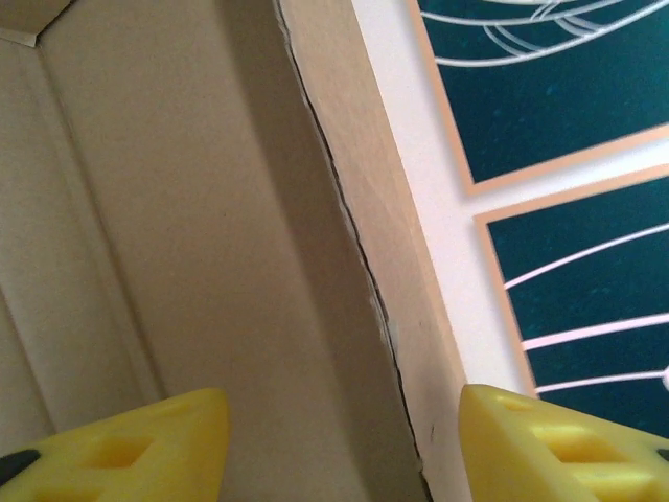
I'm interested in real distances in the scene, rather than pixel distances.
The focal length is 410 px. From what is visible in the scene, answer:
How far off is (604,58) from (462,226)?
19.3cm

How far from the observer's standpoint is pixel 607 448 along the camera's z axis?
0.065 m

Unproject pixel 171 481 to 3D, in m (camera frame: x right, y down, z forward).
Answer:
(-0.026, 0.036, 0.065)

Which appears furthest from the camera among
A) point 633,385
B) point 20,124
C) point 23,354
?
point 633,385

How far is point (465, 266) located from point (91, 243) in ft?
1.211

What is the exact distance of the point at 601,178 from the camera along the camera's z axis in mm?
378

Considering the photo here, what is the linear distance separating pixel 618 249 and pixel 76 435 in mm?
449

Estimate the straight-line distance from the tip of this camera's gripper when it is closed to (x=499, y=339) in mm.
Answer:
418

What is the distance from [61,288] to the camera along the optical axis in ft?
0.597

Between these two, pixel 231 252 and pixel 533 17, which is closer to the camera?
pixel 231 252

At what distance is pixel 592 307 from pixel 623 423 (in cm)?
13.2

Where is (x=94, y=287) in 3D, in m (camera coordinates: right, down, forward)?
(-0.114, 0.015, 0.195)

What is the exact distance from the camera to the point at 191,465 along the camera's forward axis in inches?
2.86

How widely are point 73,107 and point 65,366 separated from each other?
0.123 meters

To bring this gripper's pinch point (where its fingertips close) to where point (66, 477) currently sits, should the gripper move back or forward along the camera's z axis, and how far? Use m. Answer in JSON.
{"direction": "back", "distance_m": 0.034}

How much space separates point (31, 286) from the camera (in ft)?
0.570

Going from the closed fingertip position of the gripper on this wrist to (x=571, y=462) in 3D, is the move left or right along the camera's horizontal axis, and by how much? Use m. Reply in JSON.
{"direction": "right", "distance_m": 0.037}

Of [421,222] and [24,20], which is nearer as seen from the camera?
[24,20]

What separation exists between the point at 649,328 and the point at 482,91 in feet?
0.922

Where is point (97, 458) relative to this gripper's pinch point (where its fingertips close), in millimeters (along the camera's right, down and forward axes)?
(-42, 0, -24)

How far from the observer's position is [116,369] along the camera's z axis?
19.3 centimetres

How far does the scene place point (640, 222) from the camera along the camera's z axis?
0.374 m

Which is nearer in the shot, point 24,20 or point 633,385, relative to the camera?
point 24,20

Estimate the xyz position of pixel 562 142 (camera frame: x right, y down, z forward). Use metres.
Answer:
(0.215, -0.106, 0.384)

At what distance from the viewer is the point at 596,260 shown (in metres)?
0.399

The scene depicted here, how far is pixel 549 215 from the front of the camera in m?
0.407

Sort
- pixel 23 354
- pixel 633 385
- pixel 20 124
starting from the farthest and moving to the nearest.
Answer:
1. pixel 633 385
2. pixel 20 124
3. pixel 23 354
